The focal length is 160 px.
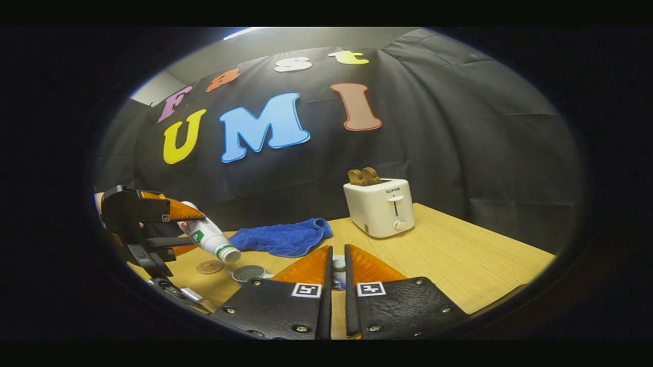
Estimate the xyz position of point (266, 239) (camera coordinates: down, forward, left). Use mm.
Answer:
(173, 381, 169)

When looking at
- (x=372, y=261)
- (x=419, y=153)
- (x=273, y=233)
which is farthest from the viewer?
(x=419, y=153)

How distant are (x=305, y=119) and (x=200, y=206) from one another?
621 millimetres

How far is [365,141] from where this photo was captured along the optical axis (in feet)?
1.608

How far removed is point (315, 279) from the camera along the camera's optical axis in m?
0.077

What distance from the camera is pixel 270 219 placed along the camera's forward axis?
52.4cm

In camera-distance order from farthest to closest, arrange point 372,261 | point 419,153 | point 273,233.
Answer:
point 419,153, point 273,233, point 372,261

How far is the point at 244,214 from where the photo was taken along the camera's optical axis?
52.1cm

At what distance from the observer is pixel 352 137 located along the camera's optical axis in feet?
1.597

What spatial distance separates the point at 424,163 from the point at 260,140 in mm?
599

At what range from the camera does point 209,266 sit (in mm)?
244

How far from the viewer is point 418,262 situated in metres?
0.187

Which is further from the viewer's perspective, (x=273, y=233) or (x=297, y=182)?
(x=297, y=182)

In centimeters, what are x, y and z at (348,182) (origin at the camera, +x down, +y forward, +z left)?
(-0.5, 50.9, -7.2)

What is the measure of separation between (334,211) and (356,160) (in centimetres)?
20.9

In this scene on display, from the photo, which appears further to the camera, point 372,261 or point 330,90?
point 330,90

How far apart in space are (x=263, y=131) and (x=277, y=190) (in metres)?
0.241

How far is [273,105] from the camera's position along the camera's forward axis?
45.4cm

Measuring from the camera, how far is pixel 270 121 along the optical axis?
463 millimetres

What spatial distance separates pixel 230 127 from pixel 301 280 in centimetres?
60.6

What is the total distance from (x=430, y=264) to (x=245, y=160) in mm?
601

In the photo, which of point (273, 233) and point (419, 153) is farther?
point (419, 153)

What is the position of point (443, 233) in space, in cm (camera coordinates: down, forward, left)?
(11.8, 24.6, -26.0)
